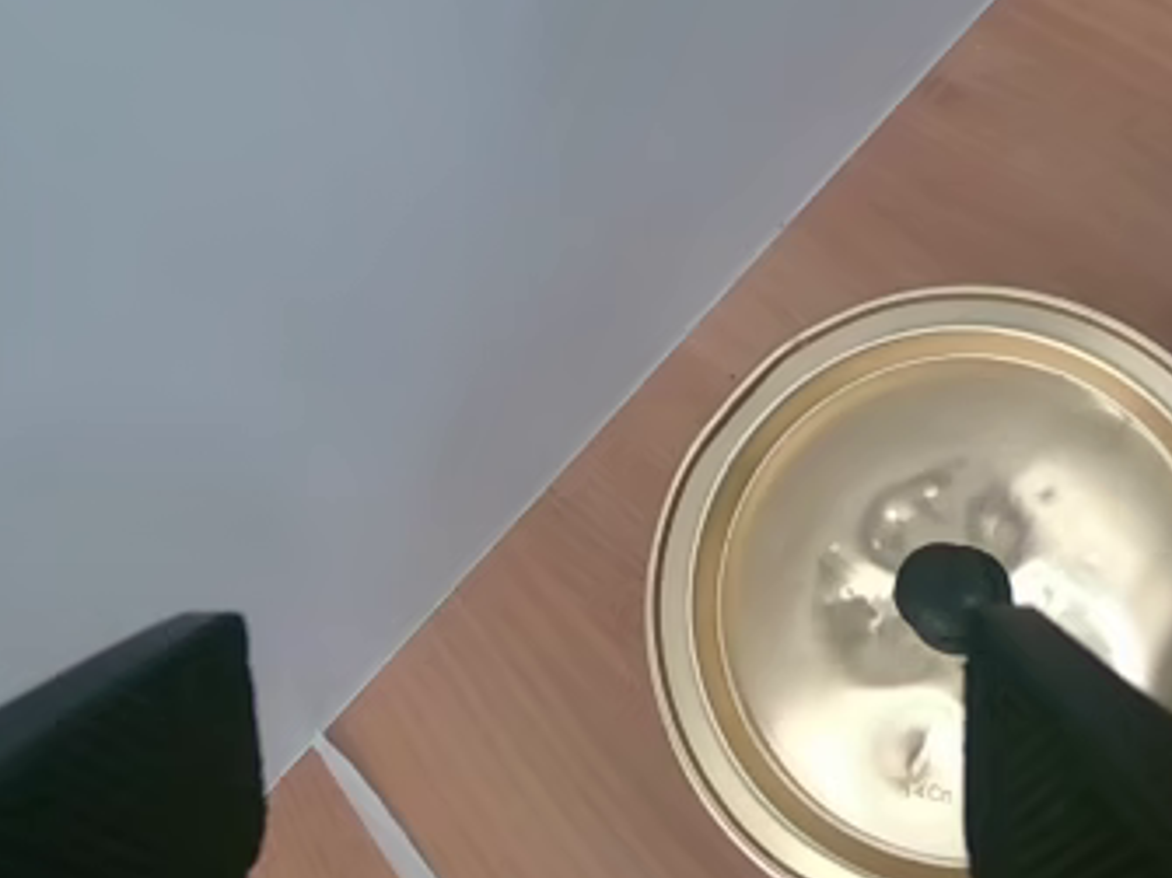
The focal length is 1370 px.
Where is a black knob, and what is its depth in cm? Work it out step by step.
Pixel: (932, 610)
Opposite edges: (914, 626), (986, 554)
Apparent size = sqrt((986 - 914)**2 + (626 - 554)**2) = 102 px
True size ~ 2.6 cm
Distance = focal length * true size / apparent size = 1370 * 2.6 / 102 = 34.9 cm
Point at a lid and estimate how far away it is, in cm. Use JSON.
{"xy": [1012, 425], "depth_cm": 37.7}
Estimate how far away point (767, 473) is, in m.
0.391
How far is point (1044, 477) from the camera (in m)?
0.369
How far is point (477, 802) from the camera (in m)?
0.486
